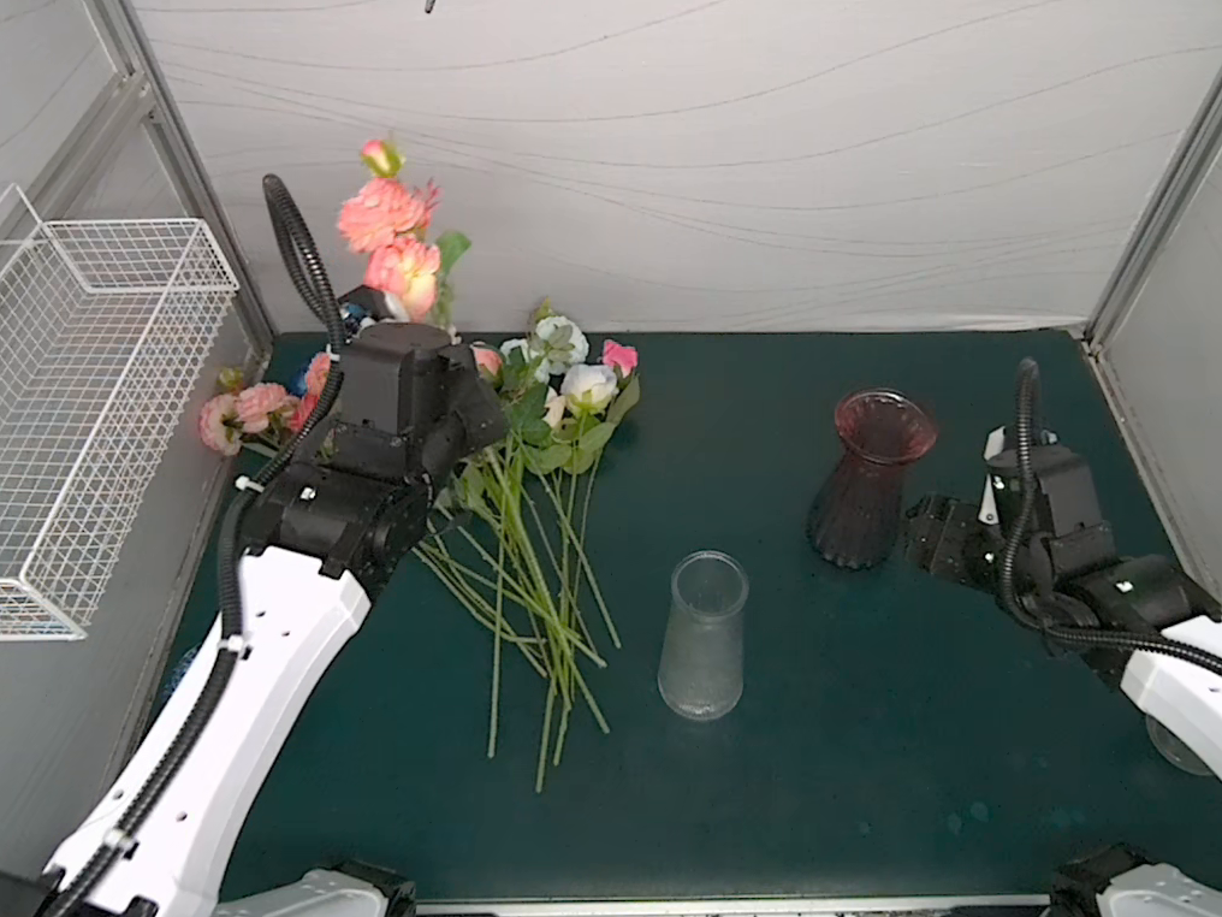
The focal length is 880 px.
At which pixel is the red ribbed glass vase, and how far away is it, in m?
(859, 530), 0.950 m
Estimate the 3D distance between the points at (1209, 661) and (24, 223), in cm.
96.8
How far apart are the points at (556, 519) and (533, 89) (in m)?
0.489
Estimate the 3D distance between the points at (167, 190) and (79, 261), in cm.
27.7
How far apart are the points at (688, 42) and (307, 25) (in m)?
0.408
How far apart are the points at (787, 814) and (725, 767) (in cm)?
7.4
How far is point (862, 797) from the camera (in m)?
0.843
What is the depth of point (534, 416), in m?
1.084
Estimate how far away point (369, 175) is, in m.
0.743
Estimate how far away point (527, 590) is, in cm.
95.9
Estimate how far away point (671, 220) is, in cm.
114.6
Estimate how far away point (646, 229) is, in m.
1.144
